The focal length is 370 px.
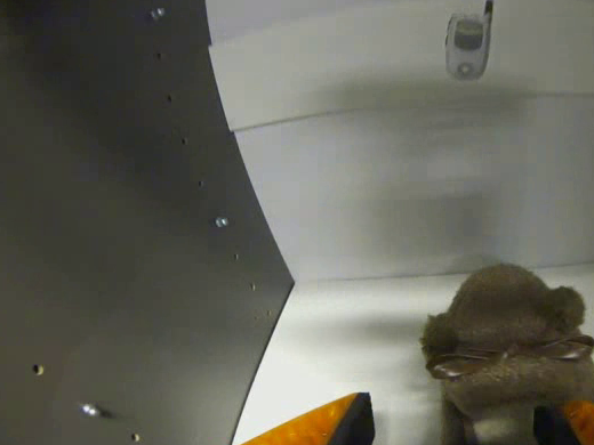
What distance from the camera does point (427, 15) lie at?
17.4 centimetres

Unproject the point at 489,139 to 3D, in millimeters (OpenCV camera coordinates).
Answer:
(114, -61, 203)

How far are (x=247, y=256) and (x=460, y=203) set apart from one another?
15.8 centimetres

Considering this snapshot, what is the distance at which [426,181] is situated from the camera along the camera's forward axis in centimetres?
23.5

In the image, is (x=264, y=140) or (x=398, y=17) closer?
(x=398, y=17)

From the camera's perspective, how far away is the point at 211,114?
0.803 feet

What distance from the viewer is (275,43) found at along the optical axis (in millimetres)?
214

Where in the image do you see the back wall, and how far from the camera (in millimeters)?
[457, 181], 228 millimeters

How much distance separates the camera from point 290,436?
0.106m

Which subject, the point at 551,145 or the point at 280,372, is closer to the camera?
the point at 551,145

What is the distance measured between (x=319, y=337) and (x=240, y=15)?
0.259 meters

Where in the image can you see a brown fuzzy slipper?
[505,330]

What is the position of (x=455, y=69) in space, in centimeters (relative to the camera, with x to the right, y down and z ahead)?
(8.2, -10.4, 18.6)

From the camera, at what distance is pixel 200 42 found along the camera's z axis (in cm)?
22.5

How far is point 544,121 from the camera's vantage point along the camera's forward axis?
18.3cm

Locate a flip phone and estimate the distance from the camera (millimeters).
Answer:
(468, 45), 175 millimeters

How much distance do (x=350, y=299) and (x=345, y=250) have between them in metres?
0.045

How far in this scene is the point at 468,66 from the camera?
0.597 feet

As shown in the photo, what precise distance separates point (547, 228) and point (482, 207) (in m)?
0.055
